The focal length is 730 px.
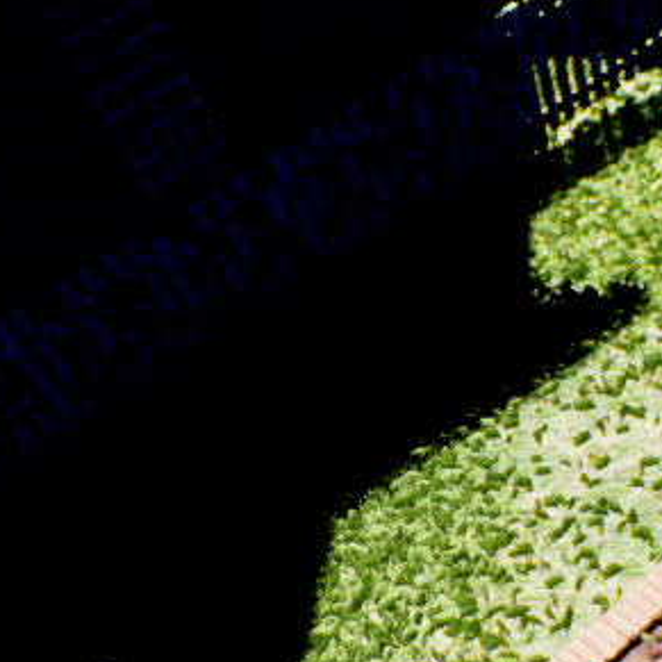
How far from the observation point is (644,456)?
397 cm

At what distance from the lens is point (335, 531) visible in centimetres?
425

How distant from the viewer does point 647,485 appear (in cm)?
378

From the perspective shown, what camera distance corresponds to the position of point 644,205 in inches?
237

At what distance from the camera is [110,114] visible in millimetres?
8847

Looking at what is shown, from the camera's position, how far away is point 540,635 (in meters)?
3.23

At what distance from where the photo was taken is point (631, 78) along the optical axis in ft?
26.6

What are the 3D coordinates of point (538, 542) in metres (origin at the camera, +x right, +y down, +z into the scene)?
(1.12, 1.15, 3.71)

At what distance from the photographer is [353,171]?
274 inches

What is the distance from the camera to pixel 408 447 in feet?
15.2

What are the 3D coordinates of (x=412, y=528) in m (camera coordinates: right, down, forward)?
(0.48, 1.16, 4.01)
